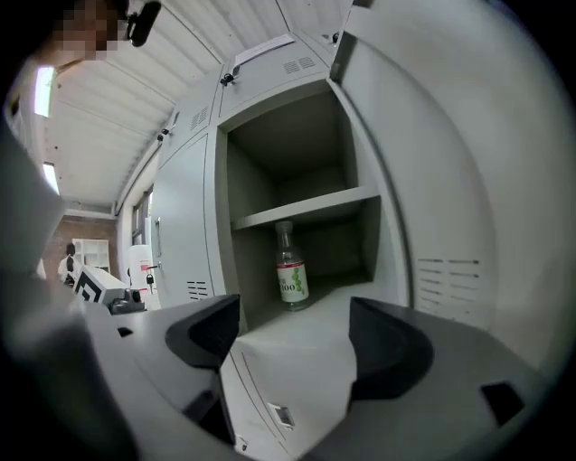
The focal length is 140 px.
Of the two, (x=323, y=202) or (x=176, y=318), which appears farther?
(x=323, y=202)

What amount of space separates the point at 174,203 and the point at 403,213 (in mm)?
422

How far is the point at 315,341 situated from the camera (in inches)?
6.45

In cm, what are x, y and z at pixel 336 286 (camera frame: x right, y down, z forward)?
(14.5, 16.9, 37.7)

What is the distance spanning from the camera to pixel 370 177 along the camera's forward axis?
0.209 metres

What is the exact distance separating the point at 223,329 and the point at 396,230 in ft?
0.578

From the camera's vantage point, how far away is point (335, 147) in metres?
0.416

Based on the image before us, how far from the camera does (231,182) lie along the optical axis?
0.305 meters

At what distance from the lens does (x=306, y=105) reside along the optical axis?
0.764ft

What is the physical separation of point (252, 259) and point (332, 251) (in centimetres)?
34.1

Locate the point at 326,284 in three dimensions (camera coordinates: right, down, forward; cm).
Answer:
(12.8, 17.8, 42.4)

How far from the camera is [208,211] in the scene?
0.222 m

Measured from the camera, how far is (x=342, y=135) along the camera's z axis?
12.06 inches

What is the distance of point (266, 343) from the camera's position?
17.4 cm

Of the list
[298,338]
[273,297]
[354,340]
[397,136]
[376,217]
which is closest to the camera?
[354,340]

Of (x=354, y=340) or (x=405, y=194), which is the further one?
(x=405, y=194)

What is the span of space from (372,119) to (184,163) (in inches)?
15.15

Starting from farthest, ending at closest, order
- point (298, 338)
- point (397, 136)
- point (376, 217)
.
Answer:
point (376, 217) → point (298, 338) → point (397, 136)

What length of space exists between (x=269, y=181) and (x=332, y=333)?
0.531 m

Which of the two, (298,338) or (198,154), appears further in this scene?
(198,154)

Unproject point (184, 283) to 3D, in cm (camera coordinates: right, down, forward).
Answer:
(-21.8, 11.2, 24.0)

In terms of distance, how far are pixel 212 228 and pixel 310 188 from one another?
1.532ft

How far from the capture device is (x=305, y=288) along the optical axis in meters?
0.282
